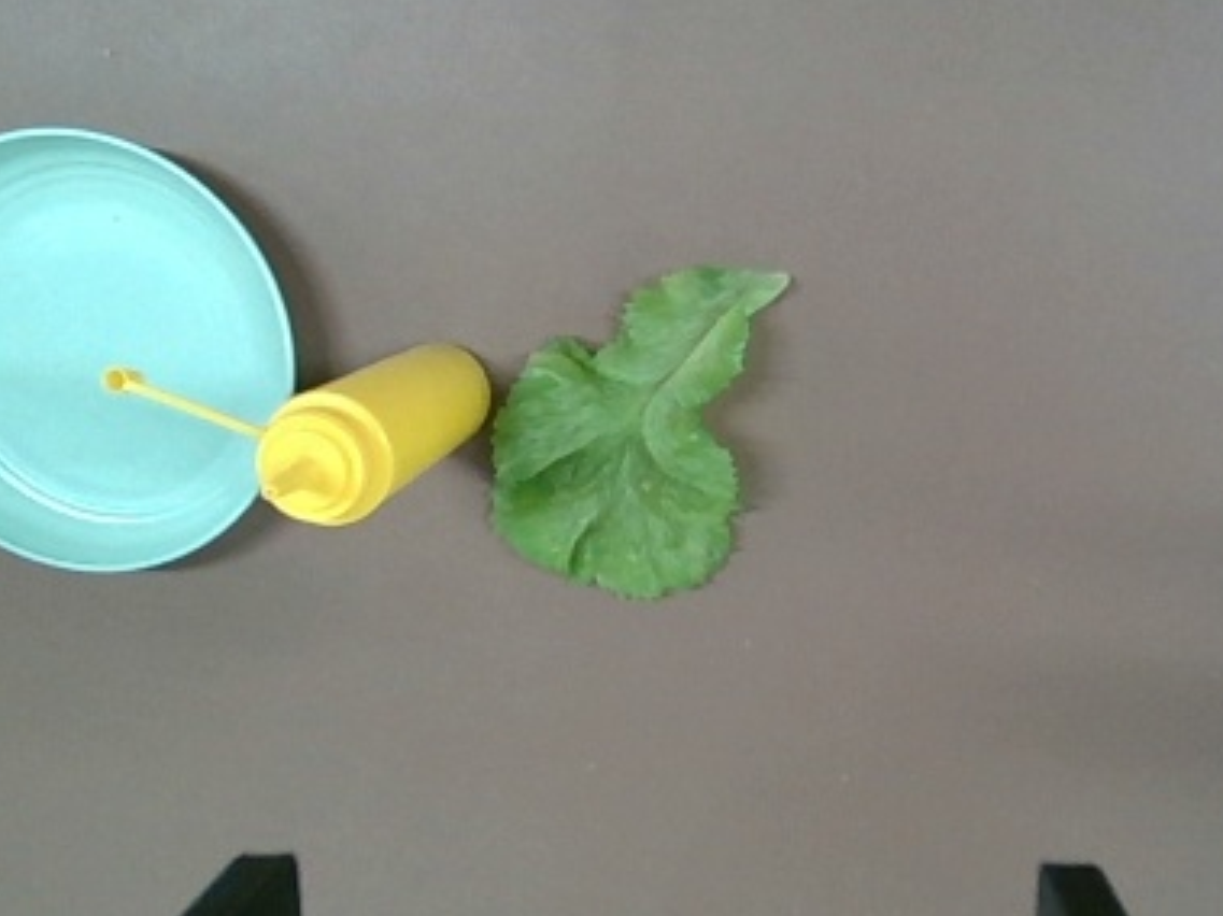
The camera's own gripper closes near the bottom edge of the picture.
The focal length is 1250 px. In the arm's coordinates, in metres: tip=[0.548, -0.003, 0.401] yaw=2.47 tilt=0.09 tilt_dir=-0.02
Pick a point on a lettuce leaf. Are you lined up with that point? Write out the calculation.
Lettuce leaf: at (614, 495)
Spot straight below the gripper: (794, 419)
Offset right in the picture ≈ -0.080 m
Offset up in the picture ≈ -0.034 m
Picture right, in the arm's axes = (cos(yaw), sin(yaw)) = (cos(2.47), sin(2.47)) = (-0.783, 0.622)
Picture up, in the arm's axes = (-sin(yaw), cos(yaw)) = (-0.622, -0.783)
Move = offset right × picture right + offset up × picture up = -0.080 × (-0.783, 0.622) + (-0.034) × (-0.622, -0.783) = (0.084, -0.023) m
Goal = tip + move = (0.548, -0.003) + (0.084, -0.023) = (0.632, -0.026) m
Length of the move = √(0.084² + (-0.023)²) = 0.087 m
Lined up (within 0.02 m)? 0.087 ≥ 0.02, so no
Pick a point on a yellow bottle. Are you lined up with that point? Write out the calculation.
Yellow bottle: at (372, 430)
Spot straight below the gripper: (794, 419)
Offset right in the picture ≈ -0.140 m
Offset up in the picture ≈ 0.017 m
Picture right, in the arm's axes = (cos(yaw), sin(yaw)) = (cos(2.47), sin(2.47)) = (-0.783, 0.622)
Picture up, in the arm's axes = (-sin(yaw), cos(yaw)) = (-0.622, -0.783)
Move = offset right × picture right + offset up × picture up = -0.140 × (-0.783, 0.622) + 0.017 × (-0.622, -0.783) = (0.099, -0.100) m
Goal = tip + move = (0.548, -0.003) + (0.099, -0.100) = (0.647, -0.103) m
Length of the move = √(0.099² + (-0.100)²) = 0.141 m
Lined up (within 0.02 m)? 0.141 ≥ 0.02, so no
